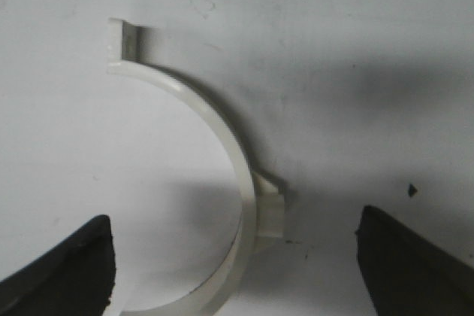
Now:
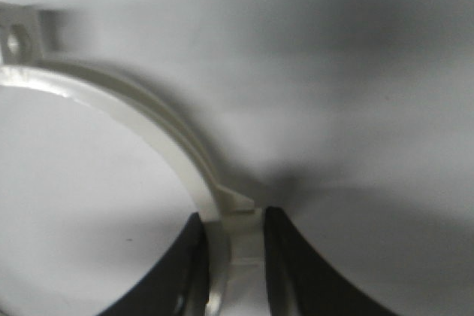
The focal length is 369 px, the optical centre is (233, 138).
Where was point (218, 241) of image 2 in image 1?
moved
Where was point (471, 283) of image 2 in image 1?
out of view
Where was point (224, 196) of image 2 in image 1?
moved
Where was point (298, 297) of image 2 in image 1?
on the gripper
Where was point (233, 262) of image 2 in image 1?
moved
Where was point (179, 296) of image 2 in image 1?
on the gripper
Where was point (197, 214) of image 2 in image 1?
on the gripper
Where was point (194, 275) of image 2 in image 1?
on the gripper
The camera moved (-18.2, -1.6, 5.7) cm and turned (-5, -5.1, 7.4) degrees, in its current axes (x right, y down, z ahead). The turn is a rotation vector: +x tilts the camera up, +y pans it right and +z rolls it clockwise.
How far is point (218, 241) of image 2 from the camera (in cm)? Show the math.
Match in image 1: it moved, so can't triangulate
Depth by eye ≈ 11.3 cm
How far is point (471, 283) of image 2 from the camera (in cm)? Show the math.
Match in image 1: out of view, so can't triangulate
Depth by eye ≈ 12.9 cm
